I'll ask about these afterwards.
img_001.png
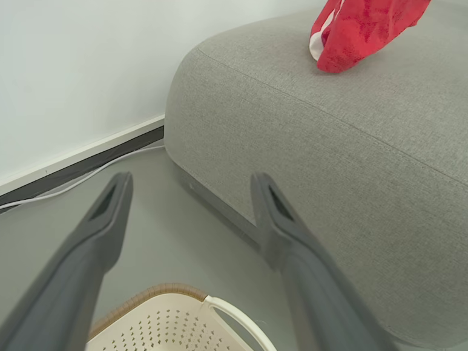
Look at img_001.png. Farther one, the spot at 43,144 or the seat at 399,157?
spot at 43,144
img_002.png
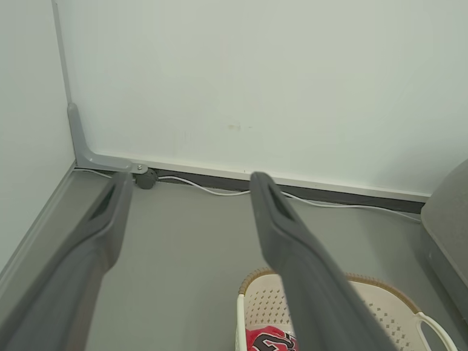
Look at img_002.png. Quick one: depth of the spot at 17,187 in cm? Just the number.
45.1
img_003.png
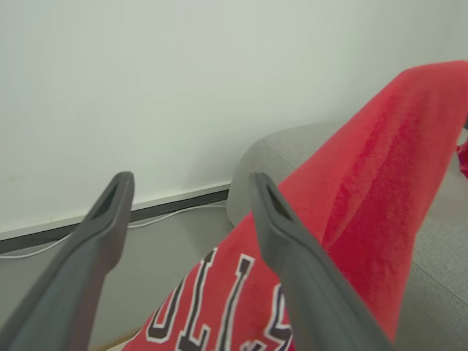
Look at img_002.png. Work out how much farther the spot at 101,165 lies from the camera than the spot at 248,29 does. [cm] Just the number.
11.3
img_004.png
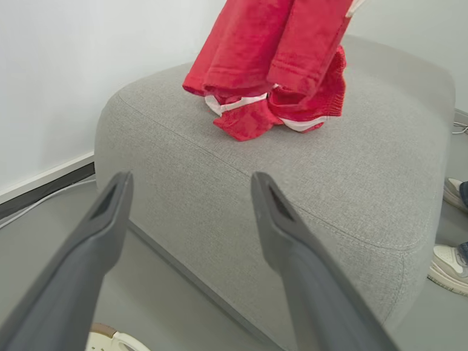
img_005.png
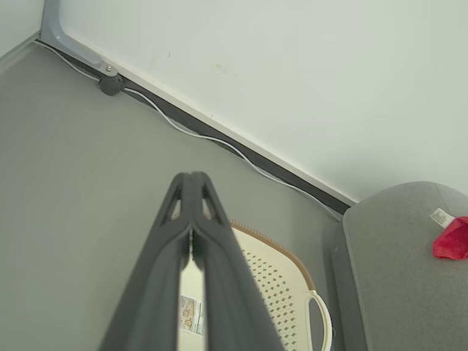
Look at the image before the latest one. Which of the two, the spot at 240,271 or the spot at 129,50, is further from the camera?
spot at 129,50
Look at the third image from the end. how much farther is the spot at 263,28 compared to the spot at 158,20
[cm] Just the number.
13.5
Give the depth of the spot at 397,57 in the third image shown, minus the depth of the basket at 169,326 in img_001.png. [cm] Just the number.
57.9
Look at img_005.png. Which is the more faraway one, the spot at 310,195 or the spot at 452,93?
spot at 310,195
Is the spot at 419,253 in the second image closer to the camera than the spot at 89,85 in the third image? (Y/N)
N
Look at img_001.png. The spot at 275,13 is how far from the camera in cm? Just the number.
80.9
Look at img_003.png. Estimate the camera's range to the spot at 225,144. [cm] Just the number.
78.2
